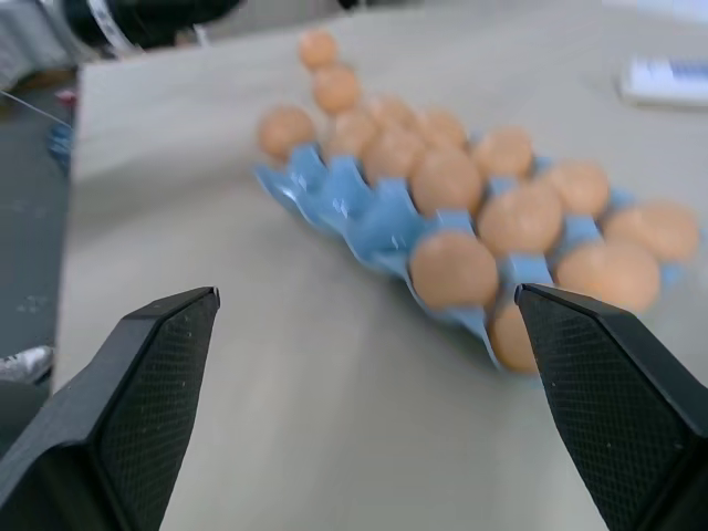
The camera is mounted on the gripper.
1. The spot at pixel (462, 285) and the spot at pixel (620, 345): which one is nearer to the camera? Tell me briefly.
The spot at pixel (620, 345), by the look of it.
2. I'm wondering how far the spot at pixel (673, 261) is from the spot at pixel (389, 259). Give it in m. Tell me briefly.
Just about 0.144 m.
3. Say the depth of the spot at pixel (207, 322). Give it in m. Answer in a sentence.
The spot at pixel (207, 322) sits about 0.097 m away.
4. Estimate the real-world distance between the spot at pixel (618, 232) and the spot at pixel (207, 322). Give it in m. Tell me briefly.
roughly 0.213 m
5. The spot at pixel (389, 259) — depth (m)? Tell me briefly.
Maybe 0.236 m.
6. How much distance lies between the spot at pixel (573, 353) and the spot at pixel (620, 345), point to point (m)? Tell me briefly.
Estimated: 0.013 m.
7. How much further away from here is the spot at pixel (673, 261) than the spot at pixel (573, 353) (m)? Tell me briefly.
Roughly 0.140 m.
